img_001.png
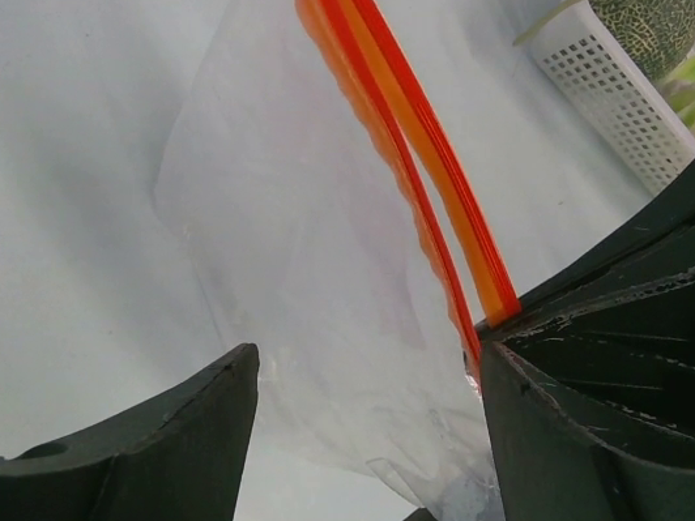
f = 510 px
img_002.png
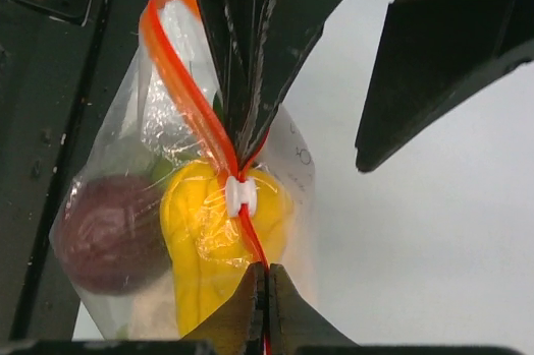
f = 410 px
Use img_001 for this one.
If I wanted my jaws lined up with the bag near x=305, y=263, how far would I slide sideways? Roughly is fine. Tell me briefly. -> For the bag near x=305, y=263: 49 millimetres left.
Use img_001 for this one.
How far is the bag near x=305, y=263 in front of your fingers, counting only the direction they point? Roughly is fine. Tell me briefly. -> 190 millimetres.
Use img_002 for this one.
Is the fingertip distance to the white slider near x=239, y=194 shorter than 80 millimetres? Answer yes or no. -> yes
